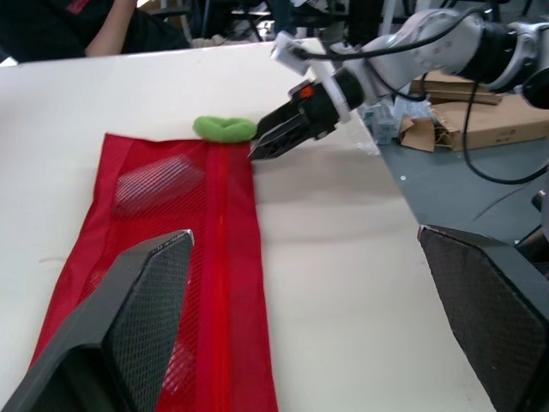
1. Could you check if pixel [353, 76] is closer to the camera than 17 cm?
A. No
B. Yes
A
2. Pixel [23, 50] is how far from the camera?
A. 131 cm
B. 213 cm
C. 81 cm
D. 346 cm
C
3. What distance is pixel [334, 236] from the camera at?
A. 15 cm
B. 67 cm
C. 32 cm
D. 143 cm
C
4. From this vantage point, how far off is pixel [268, 390]?
A. 5 cm
B. 22 cm
C. 11 cm
B
5. Which would the camera see as farther away: pixel [203, 342] or pixel [281, 183]?
A. pixel [281, 183]
B. pixel [203, 342]
A
